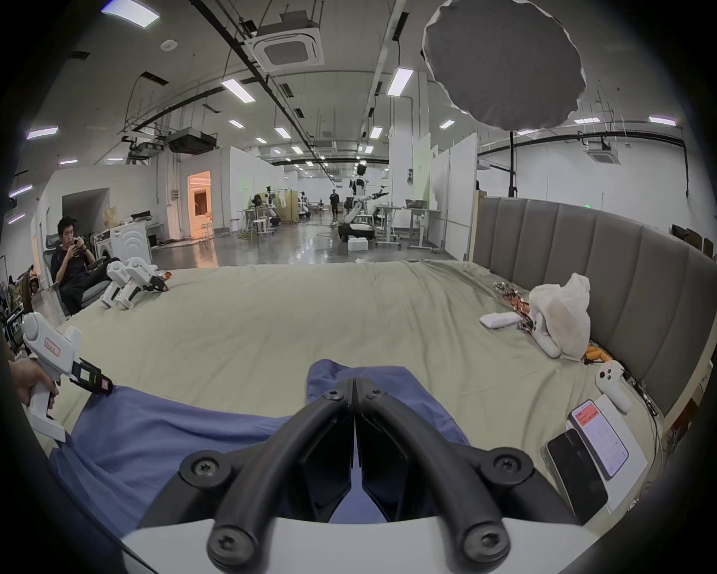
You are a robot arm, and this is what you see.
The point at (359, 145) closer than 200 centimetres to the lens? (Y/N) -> N.
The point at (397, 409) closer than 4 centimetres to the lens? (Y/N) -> N.
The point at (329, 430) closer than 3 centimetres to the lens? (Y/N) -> N.
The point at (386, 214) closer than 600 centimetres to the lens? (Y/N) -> Y.
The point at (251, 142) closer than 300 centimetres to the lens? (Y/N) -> N.
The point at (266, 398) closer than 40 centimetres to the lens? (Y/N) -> Y.
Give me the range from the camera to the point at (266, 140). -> About 575 centimetres.
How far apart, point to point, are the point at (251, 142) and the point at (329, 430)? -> About 830 centimetres.
